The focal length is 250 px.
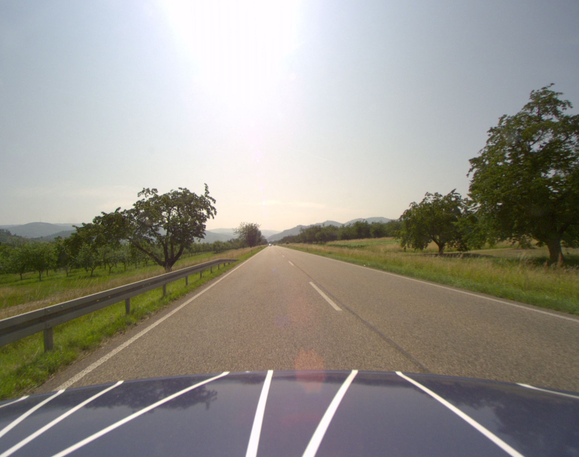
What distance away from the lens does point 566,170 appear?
20.2 metres

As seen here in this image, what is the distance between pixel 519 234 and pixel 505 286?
43.6 feet

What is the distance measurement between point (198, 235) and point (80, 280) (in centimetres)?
1537

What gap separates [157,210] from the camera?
16.6 m

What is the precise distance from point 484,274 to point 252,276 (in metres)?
9.77

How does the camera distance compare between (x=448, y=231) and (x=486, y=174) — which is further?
(x=448, y=231)

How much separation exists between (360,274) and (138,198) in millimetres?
17092

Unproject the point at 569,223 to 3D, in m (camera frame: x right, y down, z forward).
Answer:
(18.44, -0.24, 18.22)

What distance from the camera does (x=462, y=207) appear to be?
30972mm

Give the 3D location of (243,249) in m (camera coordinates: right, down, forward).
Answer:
(-8.42, 3.81, 43.25)

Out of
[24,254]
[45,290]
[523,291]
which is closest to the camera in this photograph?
[523,291]

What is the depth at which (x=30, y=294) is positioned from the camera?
55.9 feet

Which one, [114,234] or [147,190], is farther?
[147,190]

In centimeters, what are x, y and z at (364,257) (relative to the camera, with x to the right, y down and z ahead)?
(640, 258, 2233)

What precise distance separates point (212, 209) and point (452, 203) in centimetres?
2651

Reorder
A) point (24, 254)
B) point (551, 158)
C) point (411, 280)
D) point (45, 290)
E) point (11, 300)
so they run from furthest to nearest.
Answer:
point (24, 254)
point (551, 158)
point (45, 290)
point (11, 300)
point (411, 280)

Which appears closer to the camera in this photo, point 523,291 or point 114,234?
point 523,291

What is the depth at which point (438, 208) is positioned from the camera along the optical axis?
30.3 meters

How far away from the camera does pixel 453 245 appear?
107 ft

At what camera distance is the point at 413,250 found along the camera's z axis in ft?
126

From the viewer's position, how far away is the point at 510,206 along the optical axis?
800 inches

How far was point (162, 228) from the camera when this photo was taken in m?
18.3

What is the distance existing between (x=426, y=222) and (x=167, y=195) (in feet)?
92.1
